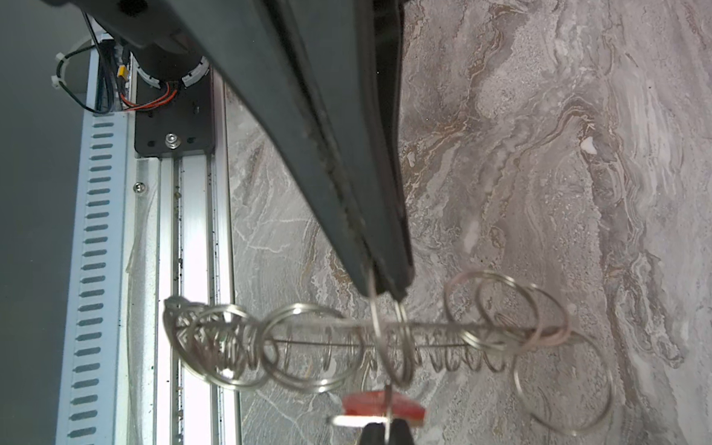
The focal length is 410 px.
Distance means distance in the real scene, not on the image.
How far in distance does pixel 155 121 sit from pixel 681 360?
545 millimetres

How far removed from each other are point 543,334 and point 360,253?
0.348 metres

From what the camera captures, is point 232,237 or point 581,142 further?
point 581,142

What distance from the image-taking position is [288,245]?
382mm

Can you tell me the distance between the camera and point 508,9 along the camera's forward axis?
495 millimetres

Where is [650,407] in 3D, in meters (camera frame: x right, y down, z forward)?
(0.266, 0.156, 0.353)

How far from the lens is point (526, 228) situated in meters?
0.402

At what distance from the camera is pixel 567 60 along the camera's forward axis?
1.560ft

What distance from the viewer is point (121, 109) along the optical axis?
1.359 ft

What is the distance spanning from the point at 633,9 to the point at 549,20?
0.426ft

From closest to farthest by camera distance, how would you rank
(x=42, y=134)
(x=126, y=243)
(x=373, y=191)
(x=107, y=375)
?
1. (x=373, y=191)
2. (x=107, y=375)
3. (x=126, y=243)
4. (x=42, y=134)

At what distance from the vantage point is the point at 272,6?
7.1cm

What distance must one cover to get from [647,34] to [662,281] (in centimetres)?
31.3

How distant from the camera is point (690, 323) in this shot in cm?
38.0

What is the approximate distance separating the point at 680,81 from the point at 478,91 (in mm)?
270

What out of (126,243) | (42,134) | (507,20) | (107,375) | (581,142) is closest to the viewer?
(107,375)

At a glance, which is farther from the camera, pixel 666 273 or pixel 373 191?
pixel 666 273

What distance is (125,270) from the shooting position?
14.42 inches

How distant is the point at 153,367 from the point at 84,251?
0.115 meters

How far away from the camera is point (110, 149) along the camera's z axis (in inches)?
15.77

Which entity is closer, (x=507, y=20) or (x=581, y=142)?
(x=581, y=142)

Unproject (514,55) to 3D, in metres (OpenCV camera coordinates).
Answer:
(0.192, -0.189, 0.473)

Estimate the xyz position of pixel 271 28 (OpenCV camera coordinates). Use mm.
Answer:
(-14, -32, 71)
